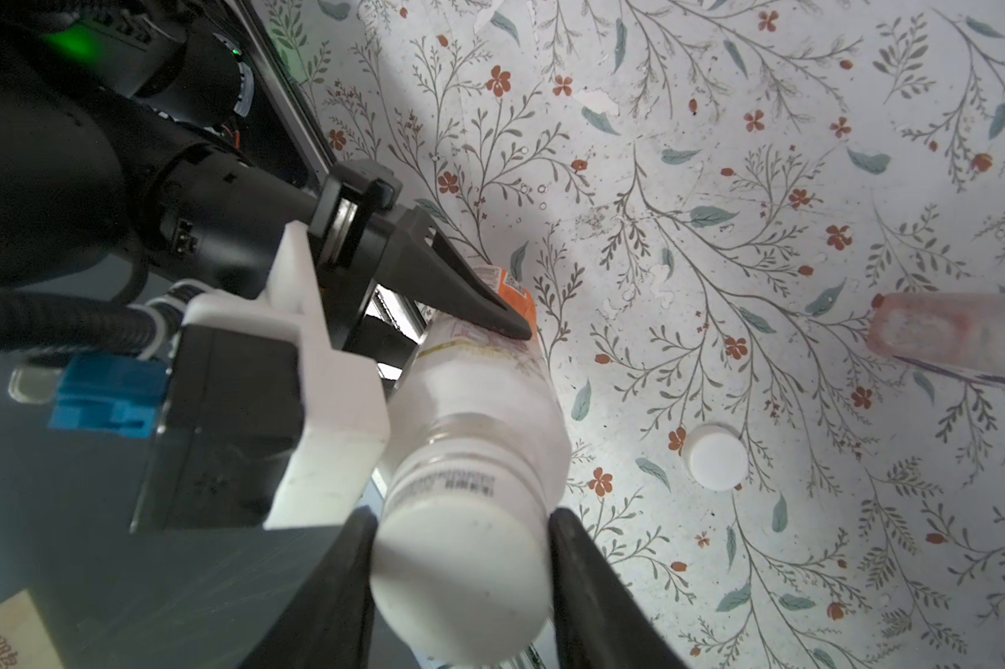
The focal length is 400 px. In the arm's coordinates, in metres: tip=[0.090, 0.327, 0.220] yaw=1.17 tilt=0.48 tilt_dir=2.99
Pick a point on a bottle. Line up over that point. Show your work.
Bottle: pixel (476, 453)
Going straight down, the gripper lands at: (464, 533)
Error right in the picture ≈ 0.004 m
Error up in the picture ≈ 0.019 m
Picture right, in the arm's axes = (cos(yaw), sin(yaw)) = (cos(1.17), sin(1.17)) = (0.390, 0.921)
Picture up, in the arm's axes = (-sin(yaw), cos(yaw)) = (-0.921, 0.390)
Move = error right × picture right + error up × picture up = 0.004 × (0.390, 0.921) + 0.019 × (-0.921, 0.390) = (-0.016, 0.011) m
Target = tip + move = (0.090, 0.327) + (-0.016, 0.011) = (0.074, 0.338) m
Length of the move = √((-0.016)² + 0.011²) = 0.019 m
Lined up already (within 0.02 m)? 0.019 < 0.02, so yes
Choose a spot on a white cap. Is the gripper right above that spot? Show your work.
White cap: pixel (713, 451)
Going straight down, the gripper lands at: (464, 533)
Error right in the picture ≈ 0.148 m
Error up in the picture ≈ -0.042 m (measured parallel to the ground, though from here the point appears above the landing spot)
Picture right, in the arm's axes = (cos(yaw), sin(yaw)) = (cos(1.17), sin(1.17)) = (0.390, 0.921)
Picture up, in the arm's axes = (-sin(yaw), cos(yaw)) = (-0.921, 0.390)
Move = error right × picture right + error up × picture up = 0.148 × (0.390, 0.921) + (-0.042) × (-0.921, 0.390) = (0.096, 0.120) m
Target = tip + move = (0.090, 0.327) + (0.096, 0.120) = (0.186, 0.447) m
Length of the move = √(0.096² + 0.120²) = 0.154 m
Lined up (within 0.02 m)? 0.154 ≥ 0.02, so no
